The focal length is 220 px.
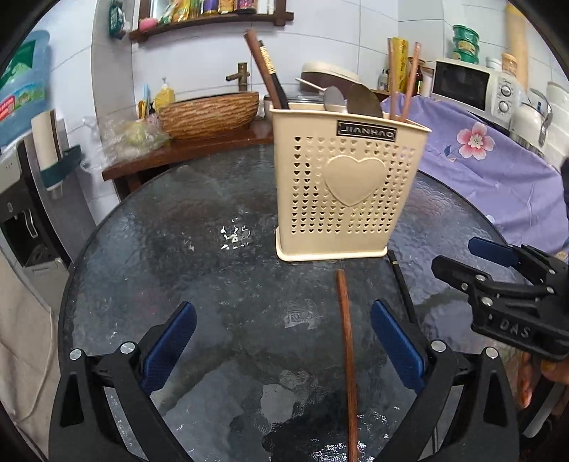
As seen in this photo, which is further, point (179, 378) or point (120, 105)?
point (120, 105)

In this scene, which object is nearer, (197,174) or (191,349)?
(191,349)

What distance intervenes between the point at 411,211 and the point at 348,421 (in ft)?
1.085

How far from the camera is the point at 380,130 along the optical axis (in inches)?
5.73

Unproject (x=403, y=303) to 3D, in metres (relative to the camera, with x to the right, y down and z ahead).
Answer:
(0.123, 0.067, 0.194)

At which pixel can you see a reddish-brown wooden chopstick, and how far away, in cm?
(346, 352), 15.5 cm

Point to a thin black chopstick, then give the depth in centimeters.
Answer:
[402,284], 20.9 centimeters

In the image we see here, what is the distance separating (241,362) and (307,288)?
97 millimetres

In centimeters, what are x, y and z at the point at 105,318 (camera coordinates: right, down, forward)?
(-19.5, 8.7, 16.6)

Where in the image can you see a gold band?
(270, 70)

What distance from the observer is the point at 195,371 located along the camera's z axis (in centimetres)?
14.4

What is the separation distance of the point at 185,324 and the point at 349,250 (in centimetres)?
18.9

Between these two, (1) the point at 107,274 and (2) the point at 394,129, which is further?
(1) the point at 107,274

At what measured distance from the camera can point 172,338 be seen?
0.082 metres

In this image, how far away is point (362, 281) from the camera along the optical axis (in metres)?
0.218

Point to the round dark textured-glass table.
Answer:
[213,270]

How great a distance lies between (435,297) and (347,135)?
19.5 centimetres

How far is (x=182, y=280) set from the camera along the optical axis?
0.711ft

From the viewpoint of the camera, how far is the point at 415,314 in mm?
179

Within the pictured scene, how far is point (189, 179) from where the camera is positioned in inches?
16.20

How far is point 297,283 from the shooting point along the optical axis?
218 mm
